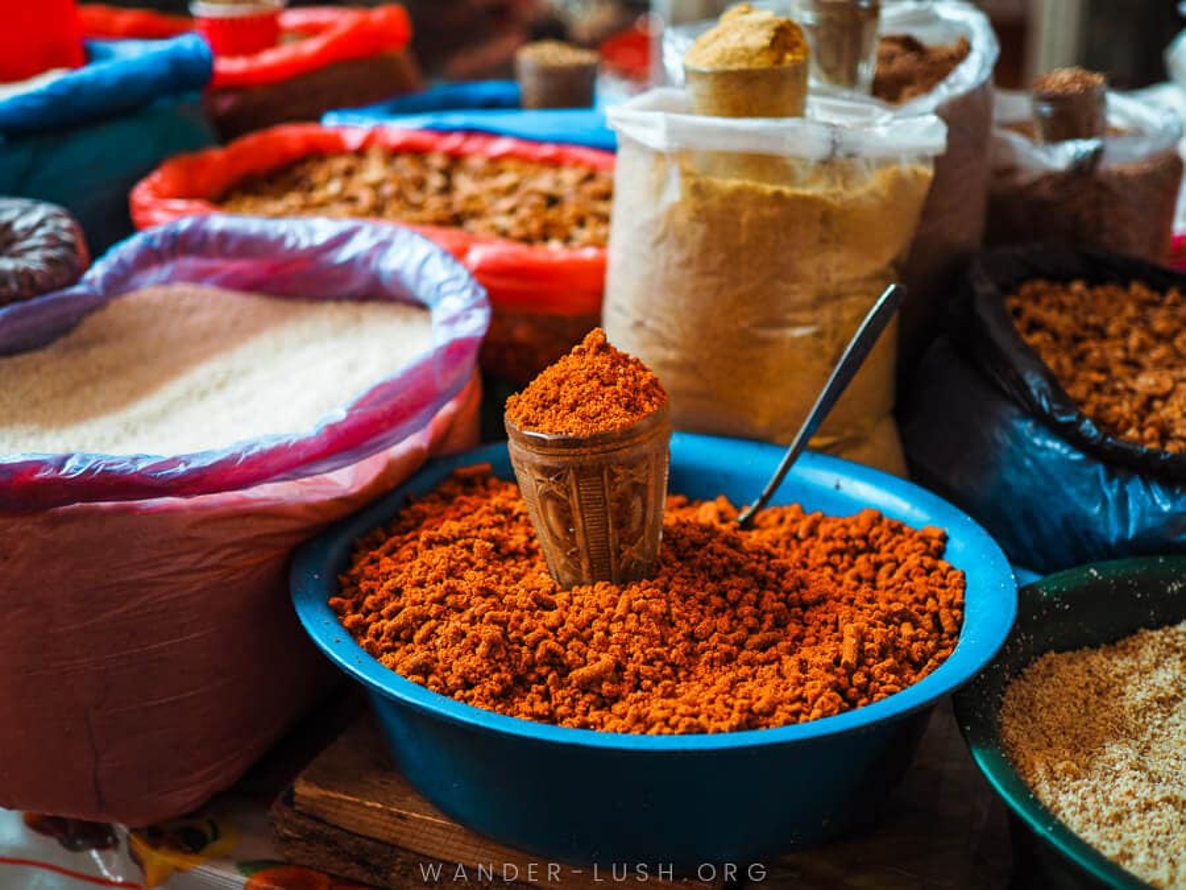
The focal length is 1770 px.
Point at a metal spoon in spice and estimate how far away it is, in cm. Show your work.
Position in the image: (832, 393)
Edges: (742, 528), (900, 285)
Apparent span = sqrt((900 - 742)**2 + (528 - 285)**2) = 290 px
Real span ~ 17.4 cm
Distance = focal length * real span / apparent span = 1770 * 17.4 / 290 = 106.2 cm
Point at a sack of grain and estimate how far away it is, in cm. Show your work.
Position in the image: (763, 261)
Edges: (747, 119), (784, 441)
Apparent span = sqrt((784 - 747)**2 + (441 - 119)**2) = 324 px
Real span ~ 21.6 cm
Distance = focal length * real span / apparent span = 1770 * 21.6 / 324 = 118.0 cm
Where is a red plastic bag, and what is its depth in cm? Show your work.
Position in the image: (502, 267)
Edges: (170, 160), (601, 294)
Apparent span = sqrt((601 - 170)**2 + (294 - 160)**2) = 451 px
Real span ~ 34.4 cm
Distance = focal length * real span / apparent span = 1770 * 34.4 / 451 = 135.0 cm
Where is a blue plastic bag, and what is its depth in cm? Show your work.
Position in the image: (482, 115)
Edges: (322, 118), (612, 131)
Apparent span = sqrt((612 - 322)**2 + (131 - 118)**2) = 290 px
Real span ~ 27.4 cm
Distance = focal length * real span / apparent span = 1770 * 27.4 / 290 = 167.2 cm
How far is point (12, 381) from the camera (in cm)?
119.5
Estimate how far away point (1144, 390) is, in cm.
116.6
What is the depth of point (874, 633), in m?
0.968
